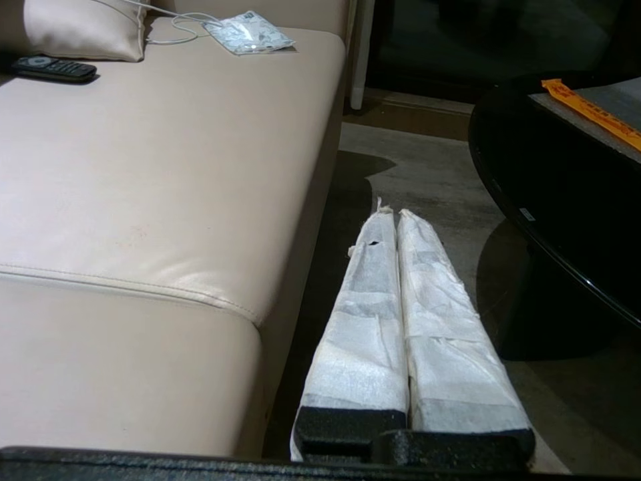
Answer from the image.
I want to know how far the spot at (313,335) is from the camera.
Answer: 889 mm.
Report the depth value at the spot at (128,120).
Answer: 618 mm.
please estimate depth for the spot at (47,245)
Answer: 446 mm.
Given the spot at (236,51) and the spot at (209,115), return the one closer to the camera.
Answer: The spot at (209,115).
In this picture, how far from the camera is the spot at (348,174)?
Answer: 1354 mm.
